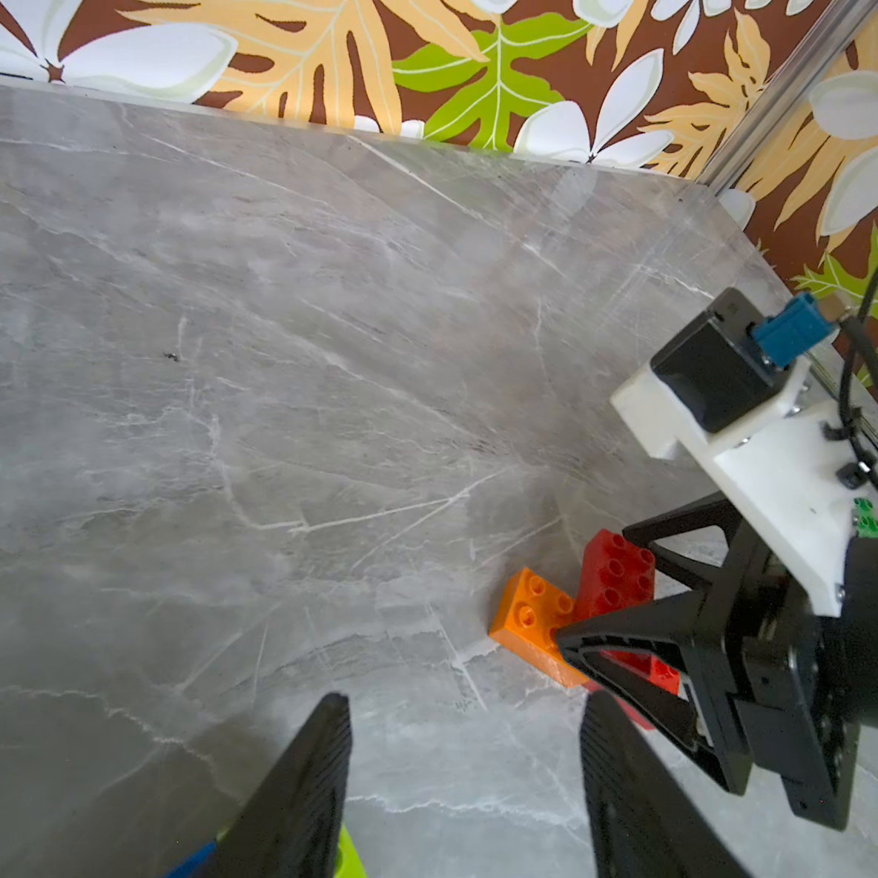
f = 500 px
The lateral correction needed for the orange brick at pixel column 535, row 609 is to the right.
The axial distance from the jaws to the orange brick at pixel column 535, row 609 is 4.7 inches.
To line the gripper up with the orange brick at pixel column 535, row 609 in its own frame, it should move 1.4 inches to the right and 3.6 inches down.
